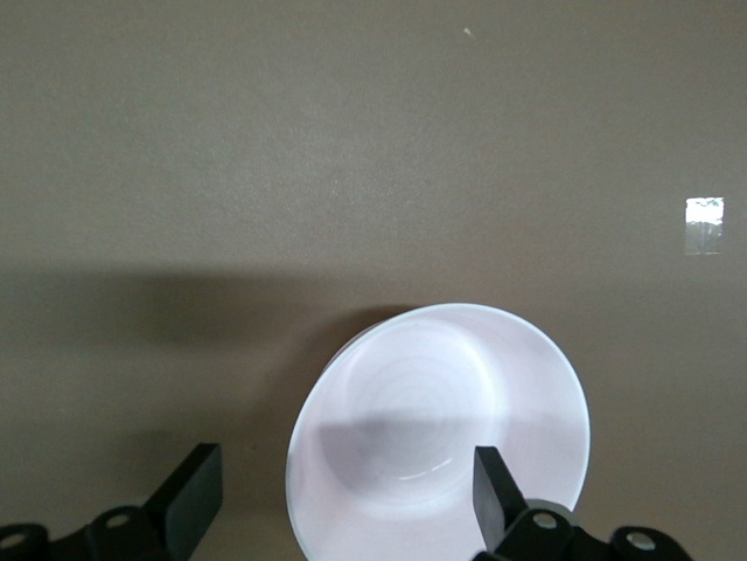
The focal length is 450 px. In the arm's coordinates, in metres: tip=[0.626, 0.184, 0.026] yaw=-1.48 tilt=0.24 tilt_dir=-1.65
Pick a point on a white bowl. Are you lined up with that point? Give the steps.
White bowl: pixel (441, 380)
Where the gripper would land: (334, 417)
Offset right in the image ≈ 0.050 m
Offset up in the image ≈ 0.012 m
Image right, in the arm's axes = (cos(yaw), sin(yaw)) = (cos(-1.48), sin(-1.48)) = (0.091, -0.996)
Image up, in the arm's axes = (-sin(yaw), cos(yaw)) = (0.996, 0.091)
Move = offset right · image right + offset up · image up = 0.050 · (0.091, -0.996) + 0.012 · (0.996, 0.091) = (0.017, -0.049) m
New position = tip + move = (0.626, 0.184) + (0.017, -0.049) = (0.643, 0.135) m
Length of the move = √(0.017² + (-0.049)²) = 0.052 m
Lined up (within 0.02 m)? 0.052 ≥ 0.02, so no
